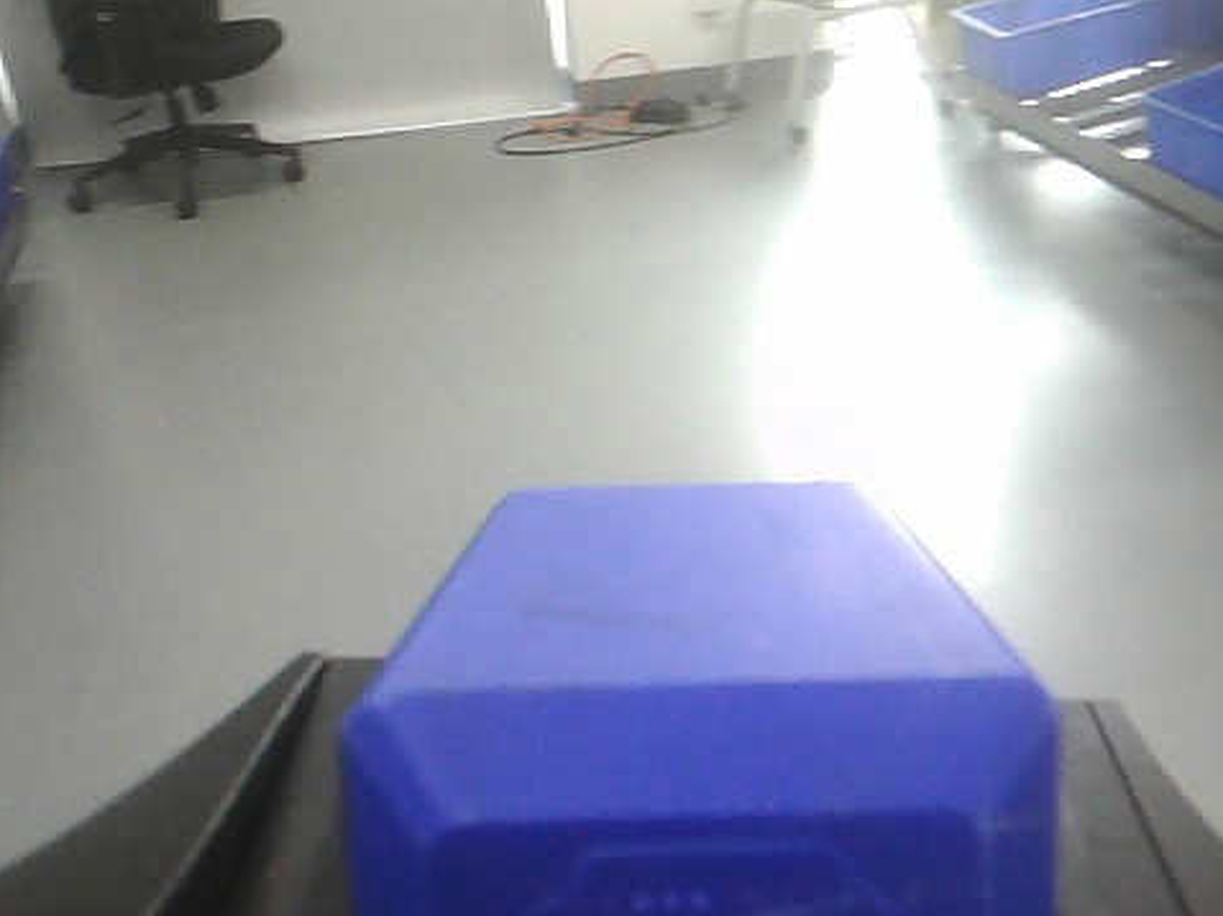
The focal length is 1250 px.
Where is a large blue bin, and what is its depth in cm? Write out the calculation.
Position in the image: (702, 768)
Edges: (349, 823), (1052, 823)
Span in pixels = 1052 - 349 = 703 px
Actual span ≈ 4.3 cm
Distance = focal length * actual span / span in pixels = 1250 * 4.3 / 703 = 7.6 cm
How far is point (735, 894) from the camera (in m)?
0.072
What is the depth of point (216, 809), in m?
0.089
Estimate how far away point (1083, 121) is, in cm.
293.0
